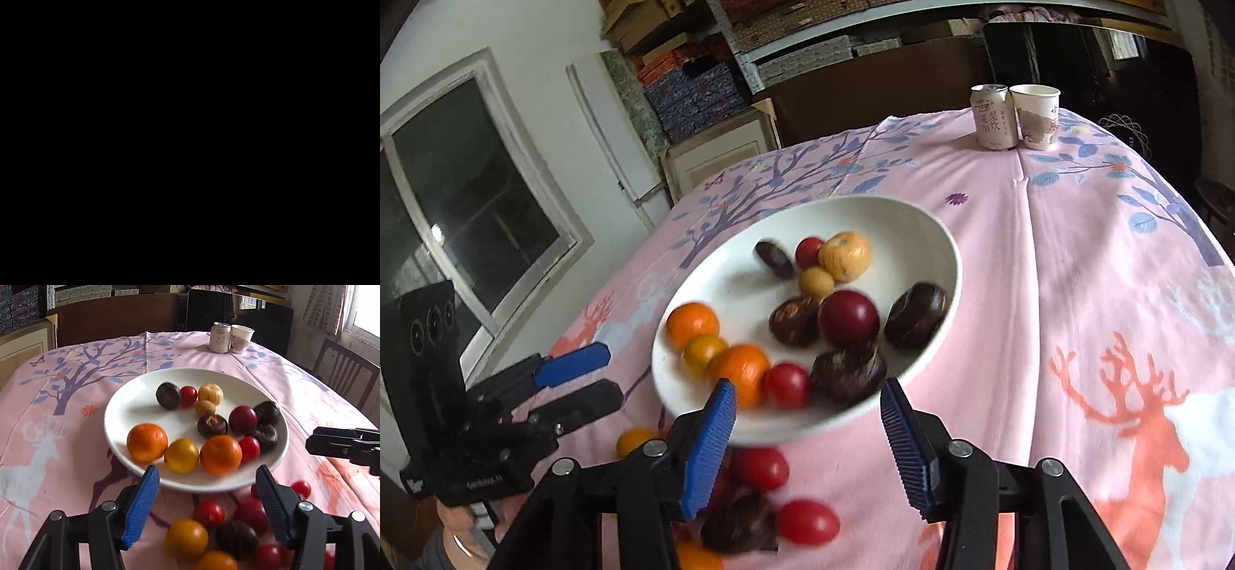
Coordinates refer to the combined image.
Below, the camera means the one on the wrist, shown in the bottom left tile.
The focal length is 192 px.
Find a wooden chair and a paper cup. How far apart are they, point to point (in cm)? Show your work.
Wooden chair: pixel (345, 371), depth ≈ 78.1 cm
Paper cup: pixel (241, 338), depth ≈ 54.9 cm
Gap across the image ≈ 61.1 cm
Depth gap = 78.1 − 54.9 = 23.2 cm
Distance = √(gap across the image² + depth gap²) = √(61.1² + 23.2²) = 65.4 cm
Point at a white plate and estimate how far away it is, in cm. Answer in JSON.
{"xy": [123, 406], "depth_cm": 26.0}
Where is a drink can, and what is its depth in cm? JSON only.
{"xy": [219, 338], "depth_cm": 53.8}
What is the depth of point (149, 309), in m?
1.035
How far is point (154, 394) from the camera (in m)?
0.312
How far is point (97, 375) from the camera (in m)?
0.371
